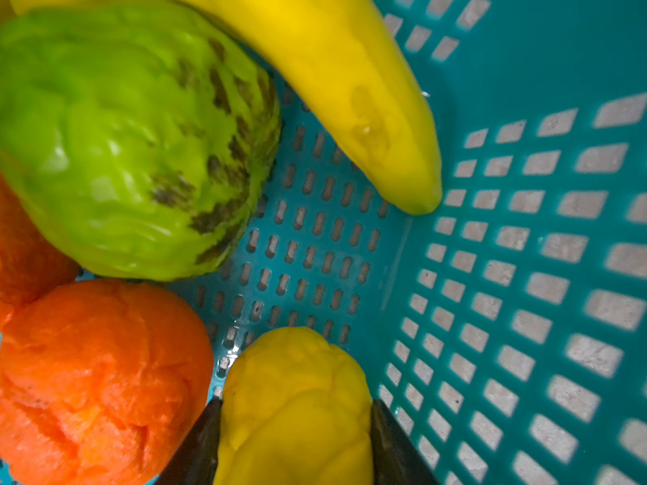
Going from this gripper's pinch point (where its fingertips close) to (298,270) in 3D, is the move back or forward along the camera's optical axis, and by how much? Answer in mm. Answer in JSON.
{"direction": "forward", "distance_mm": 36}

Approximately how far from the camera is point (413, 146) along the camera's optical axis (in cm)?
8.8

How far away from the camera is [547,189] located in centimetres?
8.2

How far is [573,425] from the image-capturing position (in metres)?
0.065

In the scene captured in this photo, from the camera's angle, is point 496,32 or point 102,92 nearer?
point 102,92

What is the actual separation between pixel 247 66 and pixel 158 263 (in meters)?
0.052

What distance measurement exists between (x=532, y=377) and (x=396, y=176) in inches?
2.56

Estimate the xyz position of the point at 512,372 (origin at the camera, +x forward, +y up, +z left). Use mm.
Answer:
(79, -34, -53)

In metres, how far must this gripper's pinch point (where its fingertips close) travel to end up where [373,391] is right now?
0.048

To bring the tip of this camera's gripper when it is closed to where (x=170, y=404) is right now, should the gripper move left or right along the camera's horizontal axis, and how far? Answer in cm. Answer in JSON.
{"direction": "left", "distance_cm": 3.9}

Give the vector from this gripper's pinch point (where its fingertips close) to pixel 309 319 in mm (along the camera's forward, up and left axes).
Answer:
(40, 19, -1)

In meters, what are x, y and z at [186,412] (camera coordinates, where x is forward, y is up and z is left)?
(0.084, -0.052, 0.045)

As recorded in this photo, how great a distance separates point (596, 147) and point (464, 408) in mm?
77

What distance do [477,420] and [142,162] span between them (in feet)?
0.366

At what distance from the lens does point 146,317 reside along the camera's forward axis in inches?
3.09

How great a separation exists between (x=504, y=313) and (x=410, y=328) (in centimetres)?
3.9

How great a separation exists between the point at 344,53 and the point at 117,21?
0.161ft

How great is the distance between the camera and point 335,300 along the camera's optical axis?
13.3 cm

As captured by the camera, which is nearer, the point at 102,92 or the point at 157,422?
the point at 102,92

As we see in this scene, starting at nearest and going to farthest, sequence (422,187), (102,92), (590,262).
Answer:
(102,92) → (590,262) → (422,187)

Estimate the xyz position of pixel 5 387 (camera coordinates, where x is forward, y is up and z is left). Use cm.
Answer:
(6.8, -3.8, 9.0)

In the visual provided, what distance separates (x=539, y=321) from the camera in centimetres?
7.7

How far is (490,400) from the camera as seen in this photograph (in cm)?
8.3

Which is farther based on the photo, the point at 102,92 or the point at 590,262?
the point at 590,262

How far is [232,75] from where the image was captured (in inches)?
2.59

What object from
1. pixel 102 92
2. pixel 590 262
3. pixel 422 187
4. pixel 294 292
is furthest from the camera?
pixel 294 292

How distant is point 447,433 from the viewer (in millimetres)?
95
